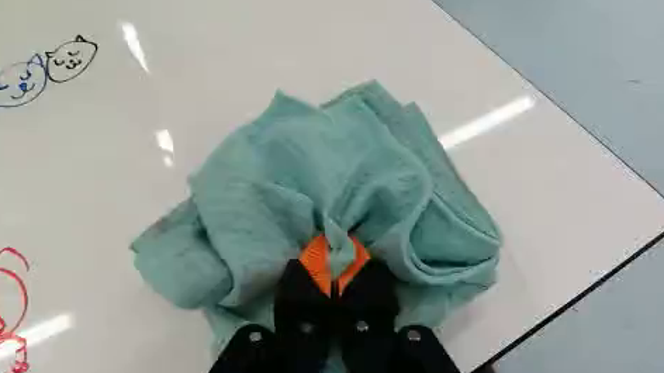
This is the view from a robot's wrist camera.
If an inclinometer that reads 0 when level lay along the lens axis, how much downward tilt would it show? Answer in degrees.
60 degrees
